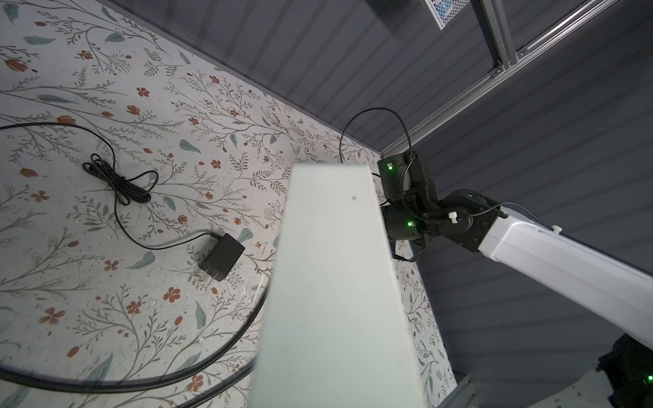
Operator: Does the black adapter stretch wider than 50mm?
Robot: no
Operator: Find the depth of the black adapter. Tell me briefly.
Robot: Roughly 304mm.
